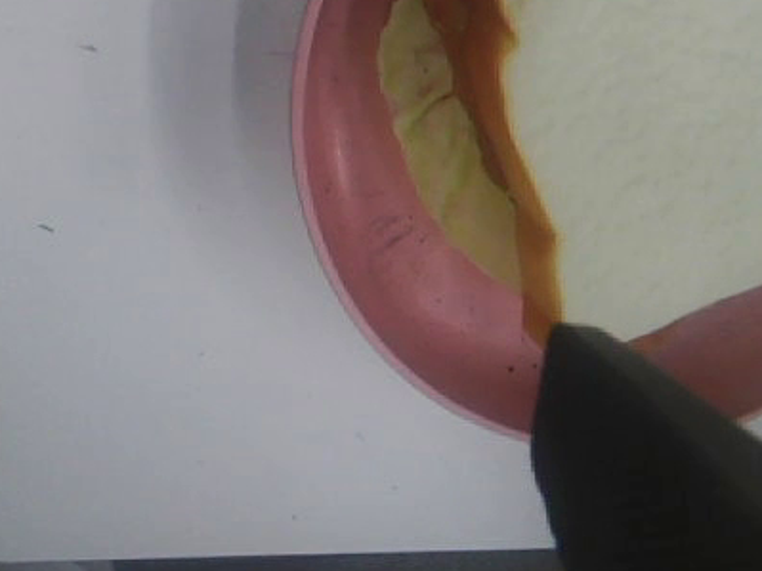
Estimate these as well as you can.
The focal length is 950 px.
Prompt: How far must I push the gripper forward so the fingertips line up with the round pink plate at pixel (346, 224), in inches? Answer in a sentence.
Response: The forward distance from the fingertips along the tool axis to the round pink plate at pixel (346, 224) is 6.0 inches.

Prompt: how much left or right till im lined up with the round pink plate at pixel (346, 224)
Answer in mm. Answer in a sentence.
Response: In the left-right direction, the round pink plate at pixel (346, 224) is displaced from the claw by 28 millimetres right.

